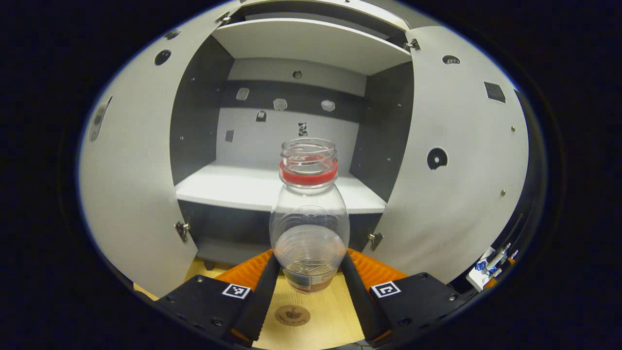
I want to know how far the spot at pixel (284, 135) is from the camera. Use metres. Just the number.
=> 0.496
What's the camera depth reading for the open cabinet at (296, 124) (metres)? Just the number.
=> 0.487
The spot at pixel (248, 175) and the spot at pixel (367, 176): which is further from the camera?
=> spot at pixel (367, 176)
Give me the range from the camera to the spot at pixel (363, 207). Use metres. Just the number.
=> 0.309
